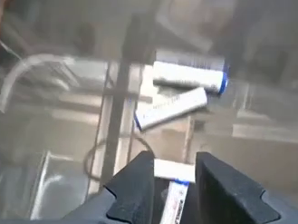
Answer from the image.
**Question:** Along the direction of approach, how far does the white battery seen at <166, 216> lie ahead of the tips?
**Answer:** about 4.0 centimeters

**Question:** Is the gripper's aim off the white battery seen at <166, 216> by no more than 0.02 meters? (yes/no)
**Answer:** no

